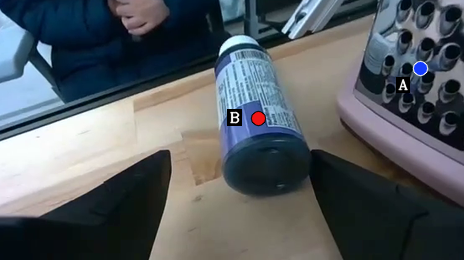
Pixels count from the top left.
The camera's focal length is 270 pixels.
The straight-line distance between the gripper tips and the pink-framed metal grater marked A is seven centimetres.
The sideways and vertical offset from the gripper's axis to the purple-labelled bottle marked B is one centimetre right and two centimetres up.
